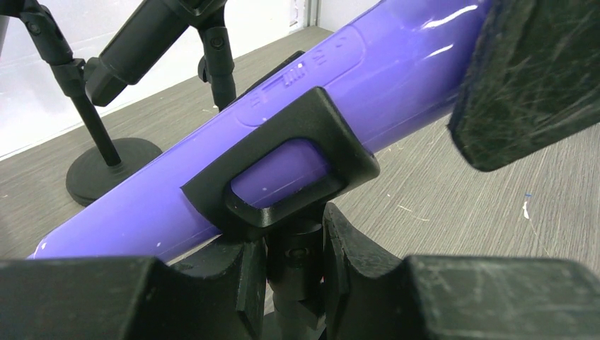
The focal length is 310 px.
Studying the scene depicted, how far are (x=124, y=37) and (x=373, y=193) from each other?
29.4 cm

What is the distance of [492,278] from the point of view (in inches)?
1.28

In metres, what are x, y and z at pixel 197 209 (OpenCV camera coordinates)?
(-0.027, 0.010, 0.080)

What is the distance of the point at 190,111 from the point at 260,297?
1.418ft

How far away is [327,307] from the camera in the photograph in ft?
0.336

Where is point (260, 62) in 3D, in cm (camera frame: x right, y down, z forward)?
(-7.9, -21.6, 60.4)

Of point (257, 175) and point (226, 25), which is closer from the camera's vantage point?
point (257, 175)

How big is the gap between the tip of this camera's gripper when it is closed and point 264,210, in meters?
0.065

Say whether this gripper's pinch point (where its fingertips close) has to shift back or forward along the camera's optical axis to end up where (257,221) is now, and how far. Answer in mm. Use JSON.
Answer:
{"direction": "back", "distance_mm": 66}

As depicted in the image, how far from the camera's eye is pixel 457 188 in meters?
0.385

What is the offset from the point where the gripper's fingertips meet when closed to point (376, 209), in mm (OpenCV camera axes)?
(93, 26, 209)

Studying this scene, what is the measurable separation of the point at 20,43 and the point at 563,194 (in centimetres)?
71.7

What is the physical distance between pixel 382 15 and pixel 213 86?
23.2 centimetres

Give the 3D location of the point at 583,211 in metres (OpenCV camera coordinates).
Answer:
(0.344, 0.048, 0.367)

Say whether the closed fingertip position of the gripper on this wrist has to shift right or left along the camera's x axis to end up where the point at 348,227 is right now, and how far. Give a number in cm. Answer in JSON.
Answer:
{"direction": "right", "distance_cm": 2.0}

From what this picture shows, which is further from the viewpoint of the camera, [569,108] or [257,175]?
[257,175]

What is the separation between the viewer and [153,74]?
531 mm

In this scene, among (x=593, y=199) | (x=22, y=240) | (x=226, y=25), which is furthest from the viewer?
(x=226, y=25)

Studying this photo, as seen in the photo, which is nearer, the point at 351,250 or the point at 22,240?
the point at 351,250

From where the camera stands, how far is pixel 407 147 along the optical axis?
0.439m

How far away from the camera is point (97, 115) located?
0.323 meters

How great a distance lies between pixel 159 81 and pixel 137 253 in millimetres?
516

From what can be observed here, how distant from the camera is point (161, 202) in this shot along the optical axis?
0.282 feet

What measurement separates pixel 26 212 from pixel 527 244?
554mm

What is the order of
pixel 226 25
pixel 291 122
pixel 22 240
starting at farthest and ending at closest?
pixel 226 25, pixel 22 240, pixel 291 122

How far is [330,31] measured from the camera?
73.5 cm

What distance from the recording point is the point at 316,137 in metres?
0.074
